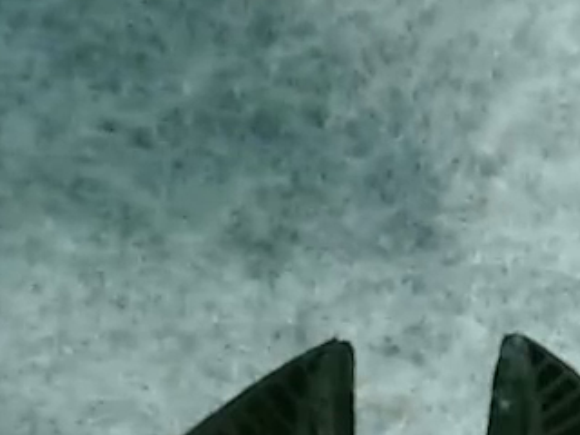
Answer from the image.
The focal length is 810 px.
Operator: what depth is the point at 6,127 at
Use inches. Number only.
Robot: 5.7
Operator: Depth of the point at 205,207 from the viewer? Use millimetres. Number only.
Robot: 143
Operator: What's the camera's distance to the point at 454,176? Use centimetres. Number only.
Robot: 13.5
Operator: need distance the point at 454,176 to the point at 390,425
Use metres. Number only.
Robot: 0.047
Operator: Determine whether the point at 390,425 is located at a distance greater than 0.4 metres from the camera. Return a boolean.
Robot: false
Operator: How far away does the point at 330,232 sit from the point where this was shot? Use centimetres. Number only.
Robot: 14.0
